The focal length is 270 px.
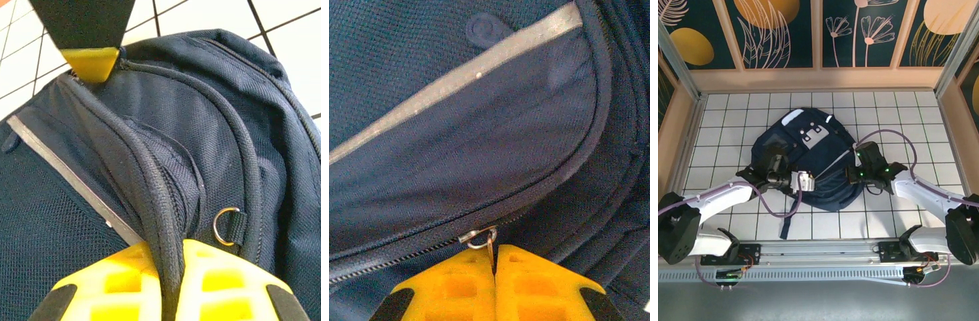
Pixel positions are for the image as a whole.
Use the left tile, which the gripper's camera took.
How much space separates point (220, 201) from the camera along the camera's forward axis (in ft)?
0.361

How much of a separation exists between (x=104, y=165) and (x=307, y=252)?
9.9 centimetres

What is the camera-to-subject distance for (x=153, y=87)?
151 millimetres

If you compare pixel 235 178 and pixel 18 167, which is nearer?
pixel 235 178

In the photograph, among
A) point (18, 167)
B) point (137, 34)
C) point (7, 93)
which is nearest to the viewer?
point (18, 167)

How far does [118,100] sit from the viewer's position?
0.160 meters

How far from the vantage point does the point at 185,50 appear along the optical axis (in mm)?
162

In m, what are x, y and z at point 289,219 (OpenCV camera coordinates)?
(0.058, 0.027, 0.119)

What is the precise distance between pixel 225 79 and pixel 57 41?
9.7 cm

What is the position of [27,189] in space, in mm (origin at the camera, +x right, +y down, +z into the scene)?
(-81, 18, 159)

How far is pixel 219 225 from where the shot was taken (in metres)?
0.107

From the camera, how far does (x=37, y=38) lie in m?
0.442

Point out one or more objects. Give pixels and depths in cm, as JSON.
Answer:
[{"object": "student bag", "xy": [267, 154], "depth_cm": 12.9}]

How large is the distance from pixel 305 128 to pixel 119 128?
8.8cm

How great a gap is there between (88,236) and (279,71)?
5.69 inches

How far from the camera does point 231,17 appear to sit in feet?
0.883

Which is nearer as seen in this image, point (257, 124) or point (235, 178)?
point (235, 178)

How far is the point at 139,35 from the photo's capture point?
12.74 inches
